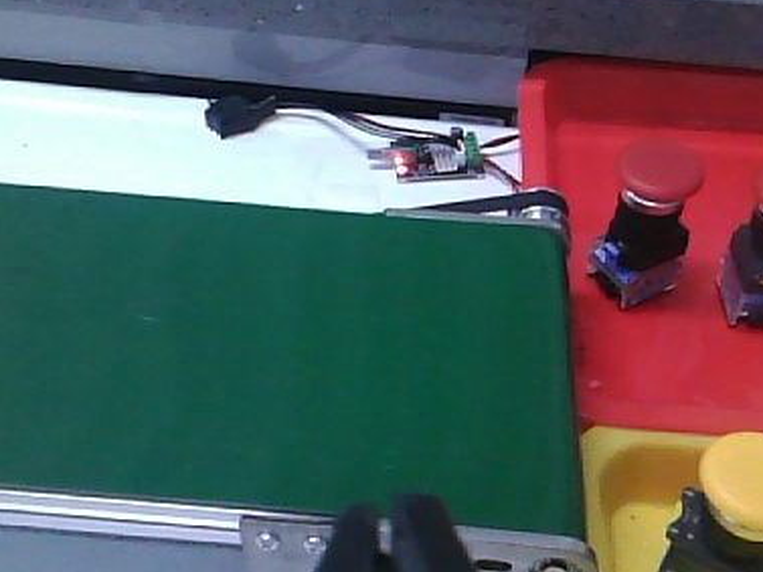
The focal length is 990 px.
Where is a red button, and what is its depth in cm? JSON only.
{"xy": [662, 170], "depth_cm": 42.6}
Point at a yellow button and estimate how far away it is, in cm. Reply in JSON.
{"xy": [761, 488], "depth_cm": 31.8}
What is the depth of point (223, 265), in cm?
39.4
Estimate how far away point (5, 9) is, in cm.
57.2
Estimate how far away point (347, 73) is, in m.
0.58
